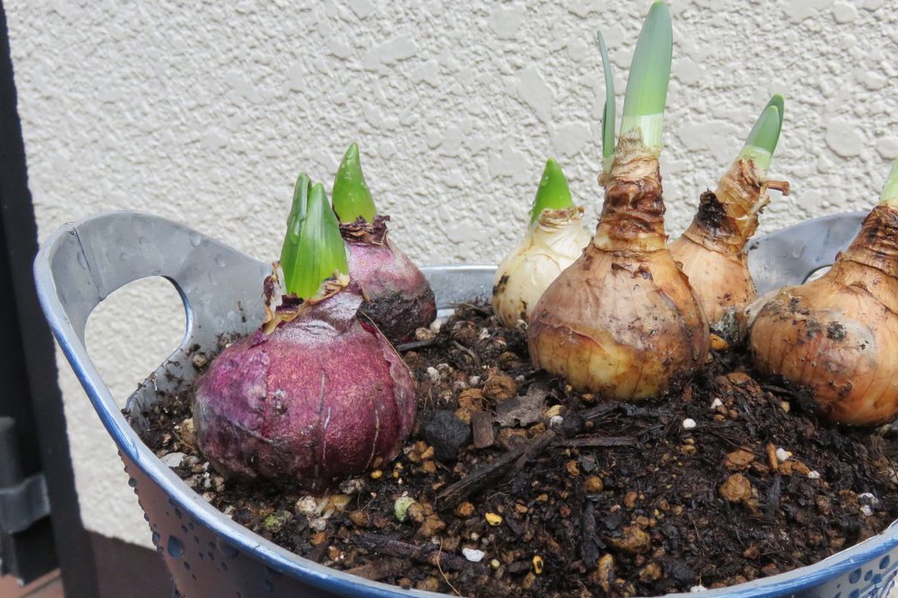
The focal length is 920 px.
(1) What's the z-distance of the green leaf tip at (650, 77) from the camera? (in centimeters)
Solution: approx. 30.0 centimeters
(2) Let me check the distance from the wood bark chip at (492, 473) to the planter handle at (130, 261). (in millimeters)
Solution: approx. 147 millimeters
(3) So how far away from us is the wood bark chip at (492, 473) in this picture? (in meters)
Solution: approx. 0.285 meters
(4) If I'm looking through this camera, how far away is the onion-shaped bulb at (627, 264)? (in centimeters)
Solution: approx. 30.9 centimeters
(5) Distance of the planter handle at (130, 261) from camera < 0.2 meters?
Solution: no
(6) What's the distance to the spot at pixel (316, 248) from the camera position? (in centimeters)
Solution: approx. 28.5 centimeters
